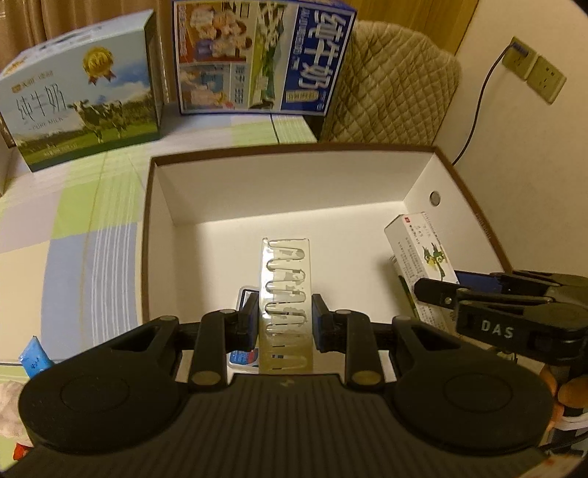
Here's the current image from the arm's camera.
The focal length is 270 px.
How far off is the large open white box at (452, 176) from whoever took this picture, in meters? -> 0.295
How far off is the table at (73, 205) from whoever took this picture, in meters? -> 0.315
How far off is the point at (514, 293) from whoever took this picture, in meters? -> 0.162
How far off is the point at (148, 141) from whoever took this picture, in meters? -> 0.398
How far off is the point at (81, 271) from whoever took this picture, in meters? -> 0.270
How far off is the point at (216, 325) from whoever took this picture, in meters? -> 0.090
